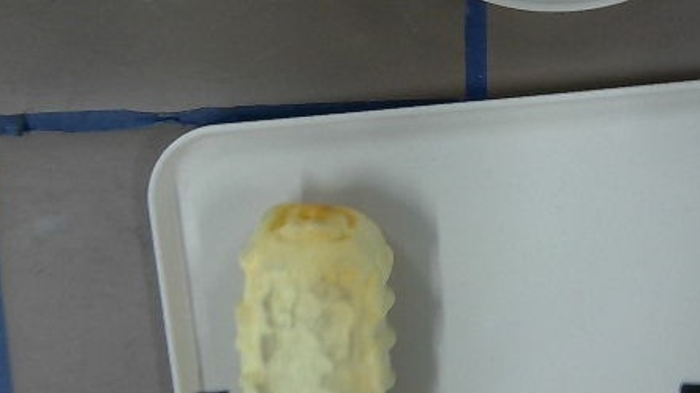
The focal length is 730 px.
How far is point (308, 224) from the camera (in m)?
0.277
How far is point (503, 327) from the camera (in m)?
0.304
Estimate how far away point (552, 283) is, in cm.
30.2
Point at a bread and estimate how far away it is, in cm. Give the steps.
Position in the image: (318, 297)
Endpoints: (240, 360), (389, 360)
Size in the image = 389 - 240 = 149 px
True size ~ 5.6 cm
Depth = focal length * true size / size in the image = 730 * 5.6 / 149 = 27.4 cm
